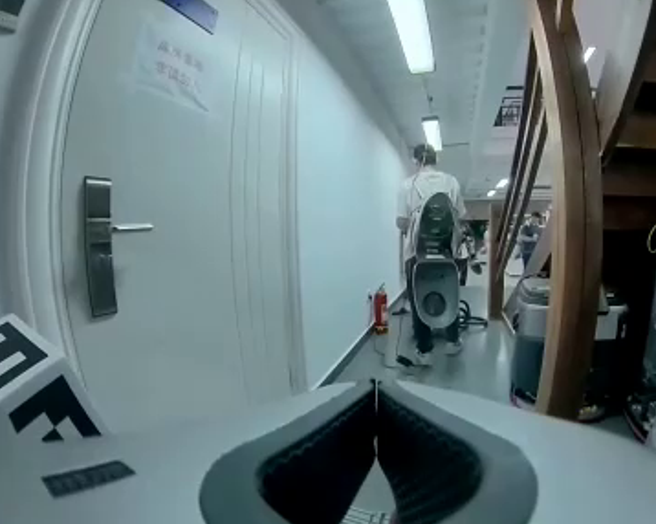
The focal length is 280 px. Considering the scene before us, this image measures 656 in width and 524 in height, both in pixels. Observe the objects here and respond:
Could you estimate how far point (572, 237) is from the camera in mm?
855

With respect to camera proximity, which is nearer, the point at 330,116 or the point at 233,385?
the point at 233,385

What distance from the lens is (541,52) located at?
0.859 m

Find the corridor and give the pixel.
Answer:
(376, 402)

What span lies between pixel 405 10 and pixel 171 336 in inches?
86.09

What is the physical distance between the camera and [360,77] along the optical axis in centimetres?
253.9

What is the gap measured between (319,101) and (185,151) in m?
1.253

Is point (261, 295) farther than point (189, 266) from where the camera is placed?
Yes

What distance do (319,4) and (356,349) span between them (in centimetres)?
300.9

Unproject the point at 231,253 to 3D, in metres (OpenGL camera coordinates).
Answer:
(-0.421, 0.033, -1.202)

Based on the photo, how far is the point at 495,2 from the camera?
134.2 centimetres

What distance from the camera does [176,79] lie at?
2.800 feet

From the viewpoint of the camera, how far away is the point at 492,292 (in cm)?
309.2

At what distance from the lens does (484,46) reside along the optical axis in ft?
6.397

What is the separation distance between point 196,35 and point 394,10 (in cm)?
128.5

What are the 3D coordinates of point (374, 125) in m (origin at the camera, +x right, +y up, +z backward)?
(0.528, 1.646, -3.058)

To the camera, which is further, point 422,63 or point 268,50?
point 422,63

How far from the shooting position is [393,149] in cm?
391.9
